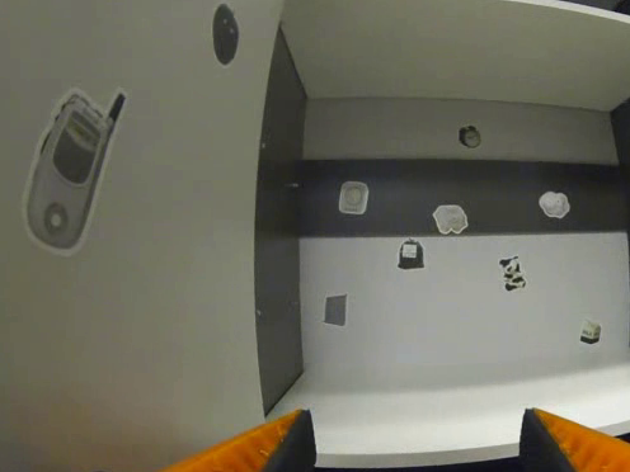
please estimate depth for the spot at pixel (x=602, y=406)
0.267 meters.
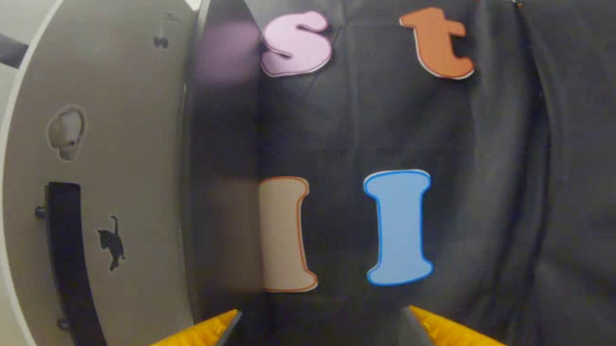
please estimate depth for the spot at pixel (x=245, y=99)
0.620 meters.
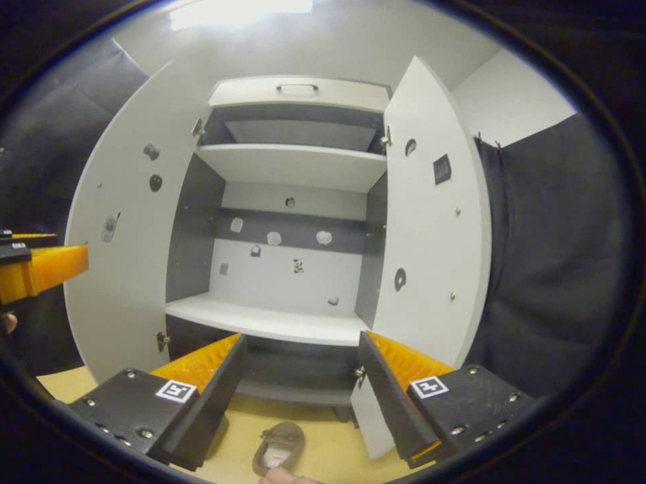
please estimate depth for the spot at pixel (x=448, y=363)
0.148 meters.
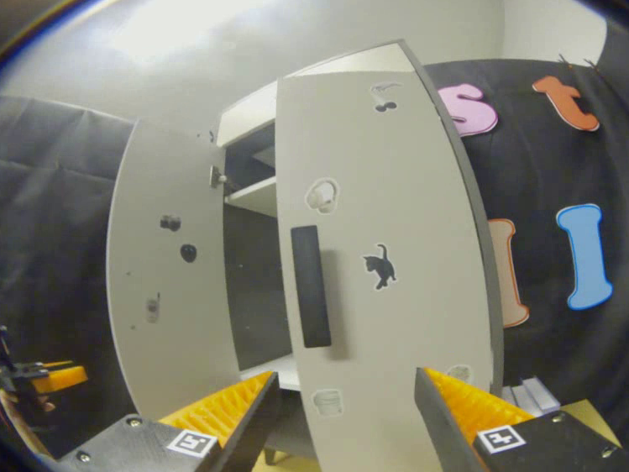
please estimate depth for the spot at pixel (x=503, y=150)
0.568 meters.
